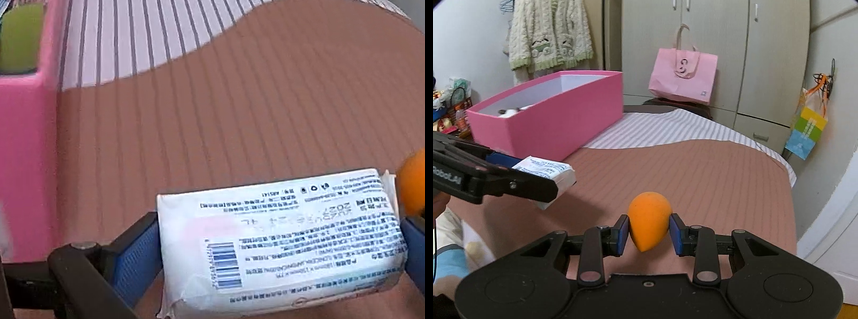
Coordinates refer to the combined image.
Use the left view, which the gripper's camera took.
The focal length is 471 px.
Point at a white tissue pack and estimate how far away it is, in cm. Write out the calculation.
Location: (281, 247)
Opposite edges: (161, 262), (400, 231)
Size in the image = √((400 − 161)² + (262 − 231)²) = 241 px
Physical size ≈ 7.4 cm
Distance from the camera = focal length × physical size ÷ size in the image = 471 × 7.4 ÷ 241 = 14.5 cm
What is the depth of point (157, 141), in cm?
26.1
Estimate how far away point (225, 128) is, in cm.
28.7
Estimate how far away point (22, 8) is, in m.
0.251
